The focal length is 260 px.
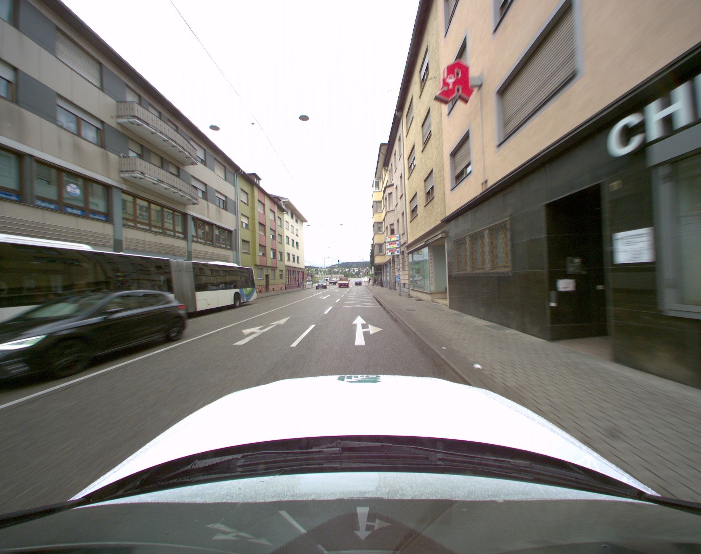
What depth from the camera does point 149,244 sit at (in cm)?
1642

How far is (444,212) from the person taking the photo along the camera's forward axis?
461 inches

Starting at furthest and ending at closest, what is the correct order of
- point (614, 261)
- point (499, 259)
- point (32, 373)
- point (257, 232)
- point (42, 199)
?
point (257, 232) > point (42, 199) > point (499, 259) > point (32, 373) > point (614, 261)

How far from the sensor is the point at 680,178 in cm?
336

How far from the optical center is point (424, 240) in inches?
608

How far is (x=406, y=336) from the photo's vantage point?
7.27 meters

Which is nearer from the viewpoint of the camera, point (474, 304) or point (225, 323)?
point (474, 304)

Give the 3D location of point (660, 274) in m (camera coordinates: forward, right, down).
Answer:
(3.35, 3.90, -0.01)

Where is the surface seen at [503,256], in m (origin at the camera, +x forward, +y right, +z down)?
(6.93, 3.91, -0.49)

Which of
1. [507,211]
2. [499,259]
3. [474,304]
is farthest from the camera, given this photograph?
[474,304]

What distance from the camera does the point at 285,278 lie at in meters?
46.5

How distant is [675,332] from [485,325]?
4.52 m

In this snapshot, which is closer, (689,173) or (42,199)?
(689,173)

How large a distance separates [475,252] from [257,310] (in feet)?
38.3

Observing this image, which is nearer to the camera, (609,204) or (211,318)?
(609,204)

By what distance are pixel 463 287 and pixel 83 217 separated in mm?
17710

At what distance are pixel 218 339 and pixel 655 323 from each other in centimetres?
868

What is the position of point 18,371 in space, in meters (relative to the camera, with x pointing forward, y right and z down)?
(4.35, -5.59, 1.56)

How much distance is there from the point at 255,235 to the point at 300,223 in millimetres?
29251

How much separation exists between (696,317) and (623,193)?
1.84 m

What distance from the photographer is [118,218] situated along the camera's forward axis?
46.9 ft

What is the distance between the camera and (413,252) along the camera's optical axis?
18.1 metres

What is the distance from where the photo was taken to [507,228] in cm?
686
